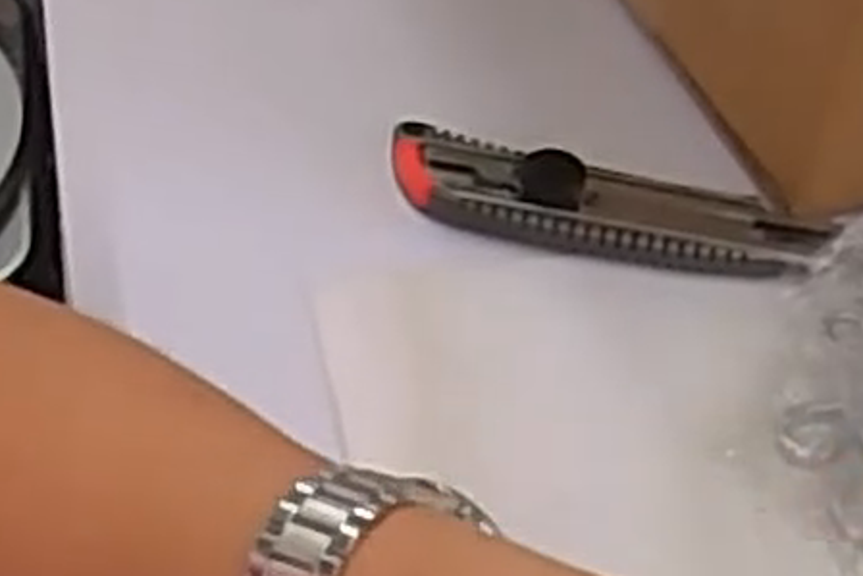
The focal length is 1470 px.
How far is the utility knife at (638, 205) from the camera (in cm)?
48.0
